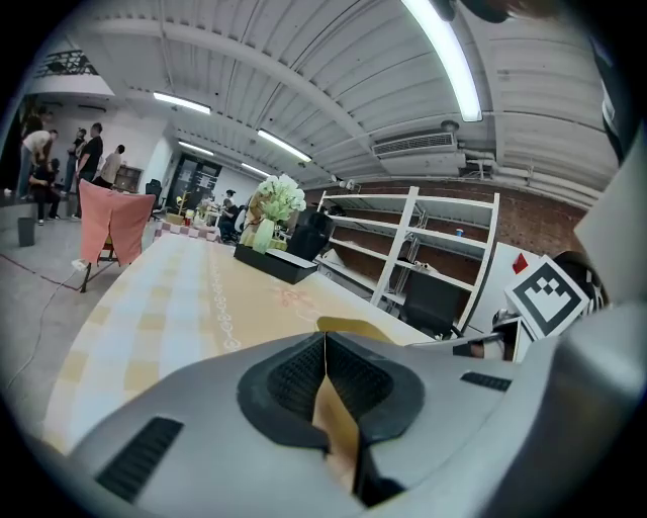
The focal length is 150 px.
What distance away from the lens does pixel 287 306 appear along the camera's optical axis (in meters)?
0.289

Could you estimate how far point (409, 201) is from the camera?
5.635 ft

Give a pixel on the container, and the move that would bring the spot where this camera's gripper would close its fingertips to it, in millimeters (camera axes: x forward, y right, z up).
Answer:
(355, 327), offset (115, 42, -55)

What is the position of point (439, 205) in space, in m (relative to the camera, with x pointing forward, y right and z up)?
(1.562, 1.427, 0.648)

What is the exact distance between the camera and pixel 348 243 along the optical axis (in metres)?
2.580

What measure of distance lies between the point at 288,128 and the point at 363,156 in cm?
165.0

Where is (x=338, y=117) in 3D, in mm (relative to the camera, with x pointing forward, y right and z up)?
(1751, 217, 2048)

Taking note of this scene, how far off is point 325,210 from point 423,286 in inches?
99.69

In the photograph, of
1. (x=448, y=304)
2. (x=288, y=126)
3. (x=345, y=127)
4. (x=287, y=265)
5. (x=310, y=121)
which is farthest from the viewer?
(x=288, y=126)

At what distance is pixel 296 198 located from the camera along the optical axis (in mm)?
518

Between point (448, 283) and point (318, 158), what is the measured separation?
12.394 ft

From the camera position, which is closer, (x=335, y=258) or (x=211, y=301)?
(x=211, y=301)

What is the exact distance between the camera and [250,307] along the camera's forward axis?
0.772ft

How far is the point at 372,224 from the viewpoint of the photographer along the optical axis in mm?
2152

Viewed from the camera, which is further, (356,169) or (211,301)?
(356,169)

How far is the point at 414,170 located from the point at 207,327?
2938mm

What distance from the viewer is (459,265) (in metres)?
1.601

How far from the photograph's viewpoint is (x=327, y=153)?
3093 mm
